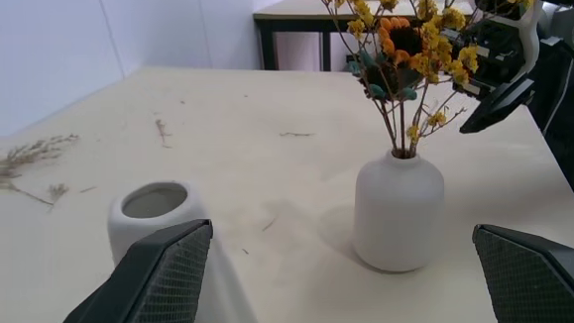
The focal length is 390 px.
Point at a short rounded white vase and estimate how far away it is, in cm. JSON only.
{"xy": [400, 194], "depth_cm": 28.2}
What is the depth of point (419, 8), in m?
0.213
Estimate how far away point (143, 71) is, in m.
0.959
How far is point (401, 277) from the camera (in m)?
0.318
